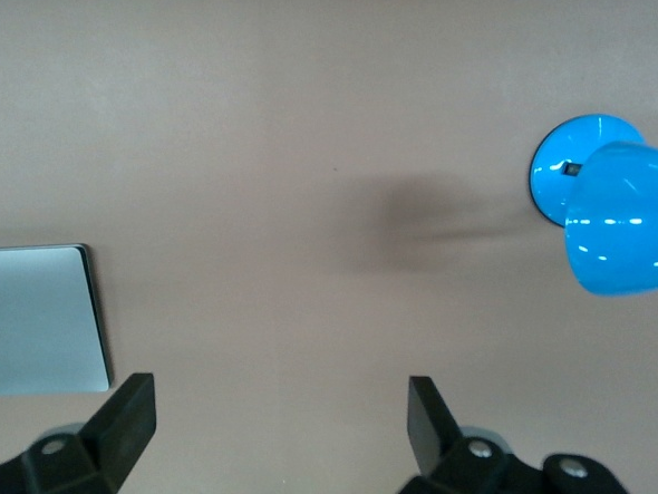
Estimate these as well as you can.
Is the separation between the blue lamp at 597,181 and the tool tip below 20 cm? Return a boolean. False
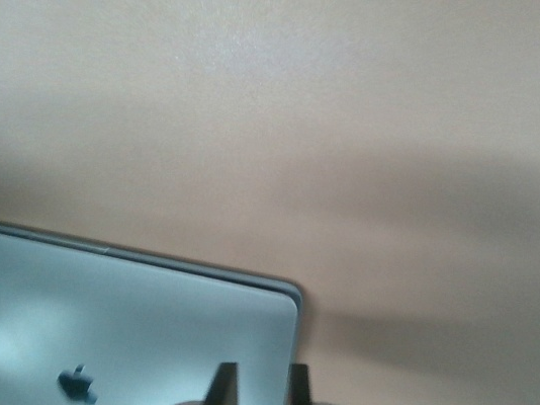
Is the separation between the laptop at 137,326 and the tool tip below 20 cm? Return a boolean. True
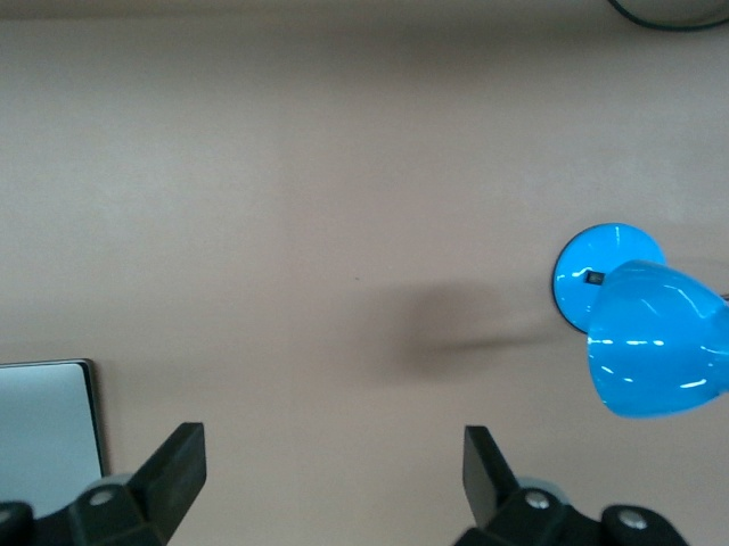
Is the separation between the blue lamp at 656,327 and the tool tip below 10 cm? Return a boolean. False
